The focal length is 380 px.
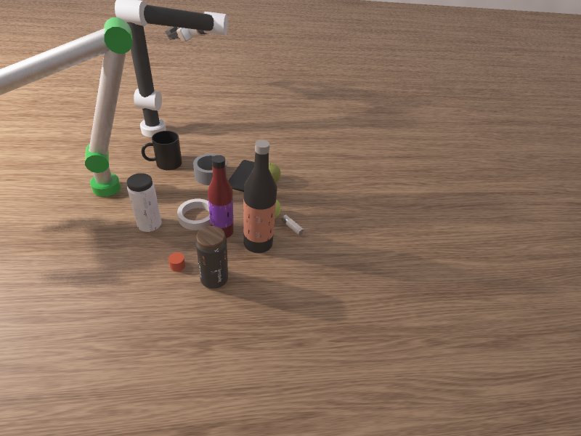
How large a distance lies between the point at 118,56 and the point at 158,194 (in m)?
0.384

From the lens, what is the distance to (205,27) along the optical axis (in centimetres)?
120.3

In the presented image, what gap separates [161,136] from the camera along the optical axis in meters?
1.185

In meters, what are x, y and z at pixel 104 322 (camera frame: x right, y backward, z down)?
(-0.390, -0.799, 0.218)

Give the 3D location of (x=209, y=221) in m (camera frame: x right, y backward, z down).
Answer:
(-0.216, -1.019, 0.011)

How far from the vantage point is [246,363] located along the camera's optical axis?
2.495ft

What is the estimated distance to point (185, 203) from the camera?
105.1cm

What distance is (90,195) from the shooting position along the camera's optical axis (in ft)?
3.526

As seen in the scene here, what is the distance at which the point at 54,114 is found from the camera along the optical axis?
136.6 cm

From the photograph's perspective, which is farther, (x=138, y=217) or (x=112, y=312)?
(x=138, y=217)

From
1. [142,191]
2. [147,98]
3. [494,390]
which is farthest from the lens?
[147,98]

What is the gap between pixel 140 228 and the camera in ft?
3.225

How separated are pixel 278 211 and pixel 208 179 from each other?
25.4 cm

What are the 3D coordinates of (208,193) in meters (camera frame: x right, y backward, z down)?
(-0.195, -0.912, -0.058)

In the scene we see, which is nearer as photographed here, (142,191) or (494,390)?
(494,390)

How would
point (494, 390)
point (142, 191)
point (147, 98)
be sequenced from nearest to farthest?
point (494, 390) < point (142, 191) < point (147, 98)

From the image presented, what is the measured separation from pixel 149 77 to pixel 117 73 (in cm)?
33.1

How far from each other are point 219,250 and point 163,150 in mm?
490

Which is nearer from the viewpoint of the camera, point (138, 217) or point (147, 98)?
point (138, 217)

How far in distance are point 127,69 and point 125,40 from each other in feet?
3.156

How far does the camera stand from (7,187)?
3.515 feet

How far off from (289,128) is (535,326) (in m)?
0.985

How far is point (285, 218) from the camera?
3.436 feet
